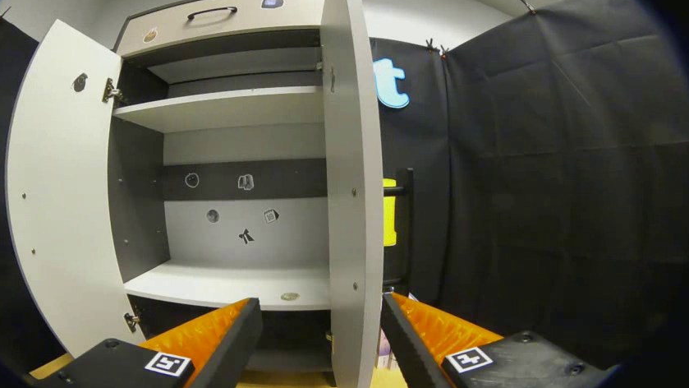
Q1. Find the distance between the spot at pixel x=201, y=207 and the camera. I need it in cm. Leave out the unit.
A1. 67.8

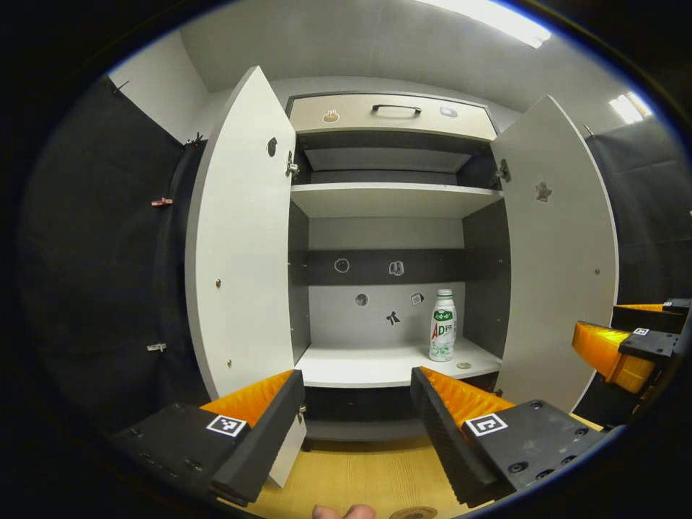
Q2. Find the distance between the spot at pixel x=284, y=311 and the camera. I need it in cm. Leave out the unit.
A2. 39.8

